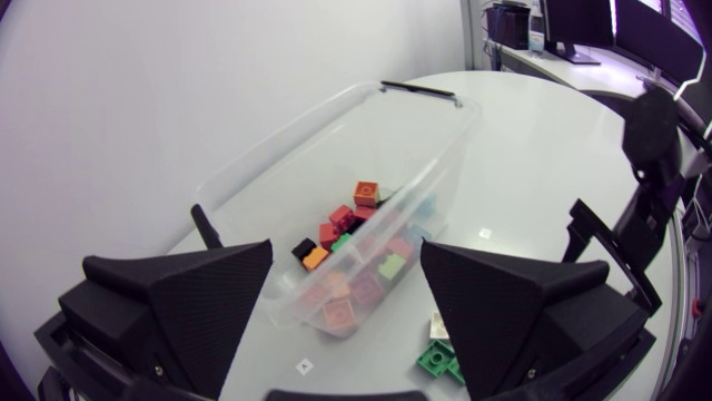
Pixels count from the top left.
Q: i need the depth for point (502, 115)
Use a full sentence.
A: From where the picture was taken, point (502, 115) is about 52.1cm away.
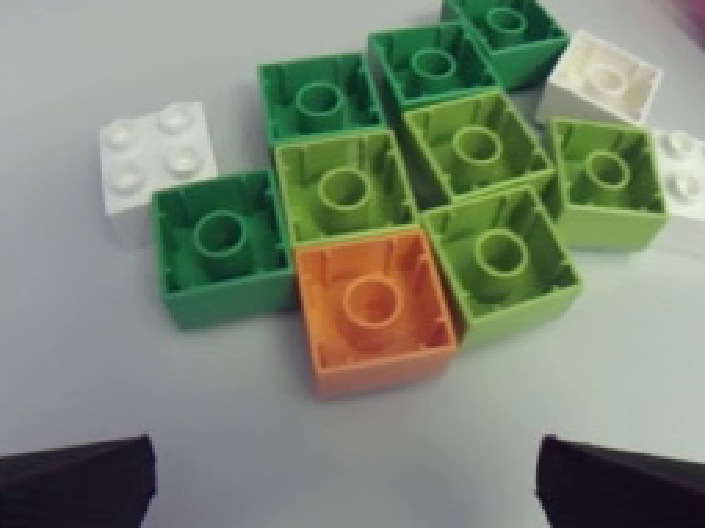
Q: i need the depth for the white brick at (158, 156)
Use a full sentence.
A: From where the picture was taken, the white brick at (158, 156) is about 16.4cm away.
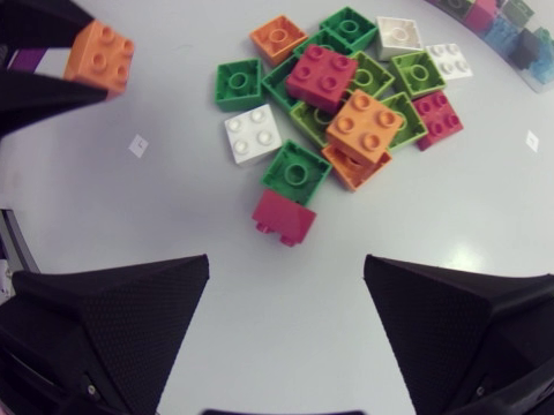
Q: i need the depth for the red brick at (284, 216)
Use a full sentence.
A: From where the picture was taken, the red brick at (284, 216) is about 14.4cm away.
